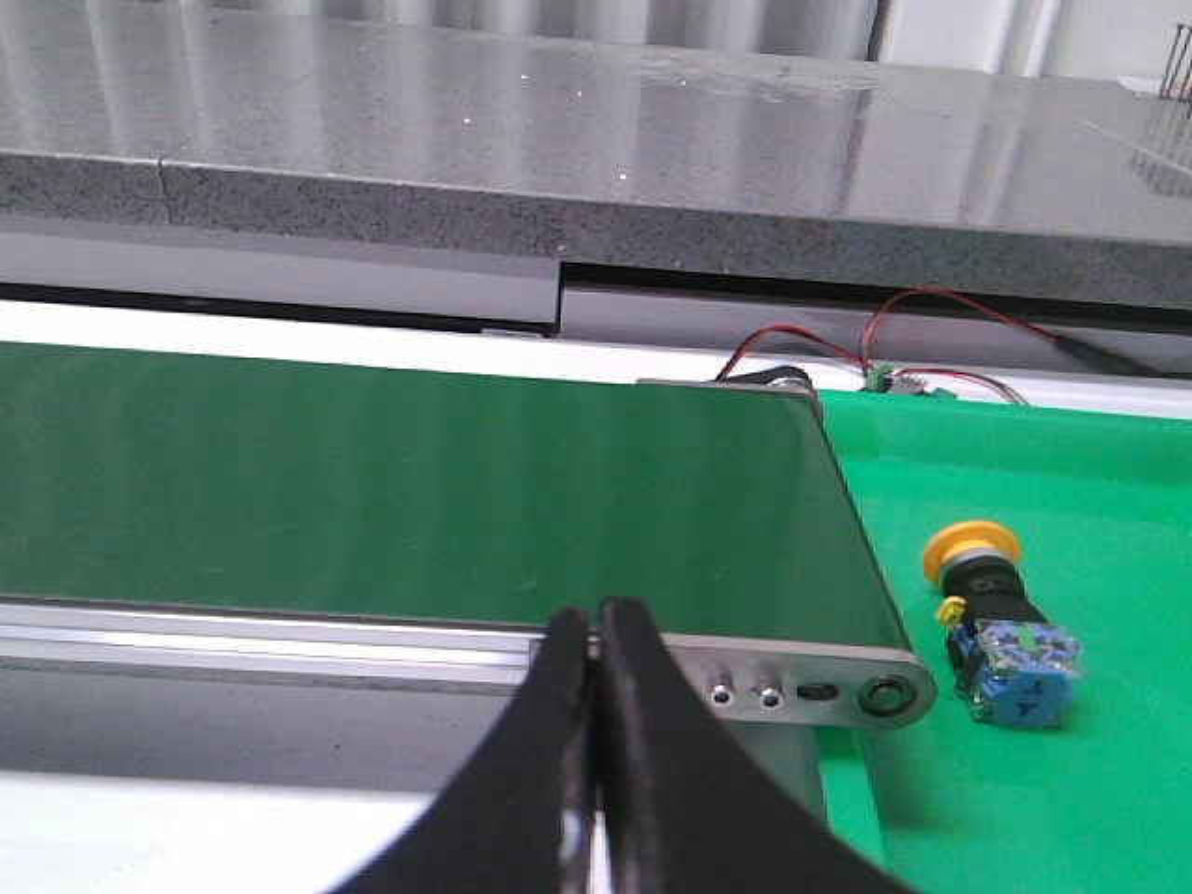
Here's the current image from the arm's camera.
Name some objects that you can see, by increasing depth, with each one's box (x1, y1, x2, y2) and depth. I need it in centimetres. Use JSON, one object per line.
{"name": "green metal panel", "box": [0, 345, 905, 646], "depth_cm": 30.0}
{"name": "blue and black connector", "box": [924, 522, 1082, 728], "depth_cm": 30.3}
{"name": "orange ring", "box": [922, 520, 1023, 585], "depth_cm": 36.2}
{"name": "green metal panel", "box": [825, 395, 1192, 894], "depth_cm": 43.5}
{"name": "black cable connector", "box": [1054, 333, 1164, 376], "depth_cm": 55.7}

